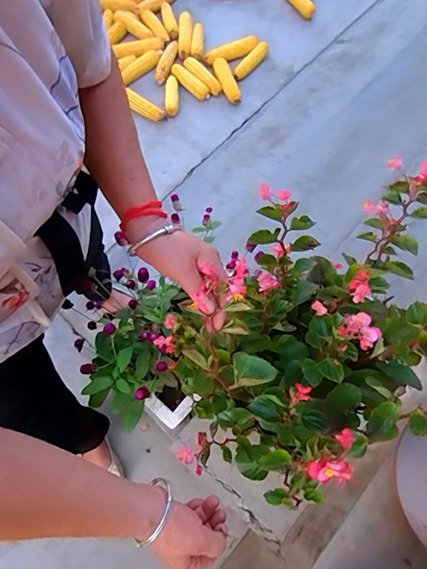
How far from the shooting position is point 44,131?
260 mm

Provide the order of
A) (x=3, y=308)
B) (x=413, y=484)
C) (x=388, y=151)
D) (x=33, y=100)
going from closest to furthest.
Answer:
(x=33, y=100) → (x=3, y=308) → (x=413, y=484) → (x=388, y=151)

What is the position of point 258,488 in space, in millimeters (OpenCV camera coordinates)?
(97, 436, 838)

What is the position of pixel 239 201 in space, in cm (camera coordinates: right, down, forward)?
(9.4, -30.5, 144.5)

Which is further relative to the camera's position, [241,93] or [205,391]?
[241,93]

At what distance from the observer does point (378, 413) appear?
455mm

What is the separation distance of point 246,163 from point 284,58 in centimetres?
60.7

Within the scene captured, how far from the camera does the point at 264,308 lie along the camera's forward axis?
0.535m

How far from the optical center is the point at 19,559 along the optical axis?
1061mm

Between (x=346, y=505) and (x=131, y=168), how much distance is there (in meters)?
0.656

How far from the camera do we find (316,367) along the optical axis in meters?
0.509

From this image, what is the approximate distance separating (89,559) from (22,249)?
1135 millimetres

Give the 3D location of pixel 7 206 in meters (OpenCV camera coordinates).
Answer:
(-0.135, -0.051, 0.257)

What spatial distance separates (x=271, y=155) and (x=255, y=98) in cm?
30.5

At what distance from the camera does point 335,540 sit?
0.649 metres

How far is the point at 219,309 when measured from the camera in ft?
1.356

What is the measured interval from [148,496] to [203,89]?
1586mm

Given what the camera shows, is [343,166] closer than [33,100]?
No

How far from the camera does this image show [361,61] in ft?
5.541

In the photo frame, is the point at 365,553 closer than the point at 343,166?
Yes

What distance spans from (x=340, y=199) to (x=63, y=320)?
96.6 centimetres

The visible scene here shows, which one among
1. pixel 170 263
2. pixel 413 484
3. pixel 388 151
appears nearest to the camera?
pixel 170 263

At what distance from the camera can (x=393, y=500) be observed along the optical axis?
0.664m
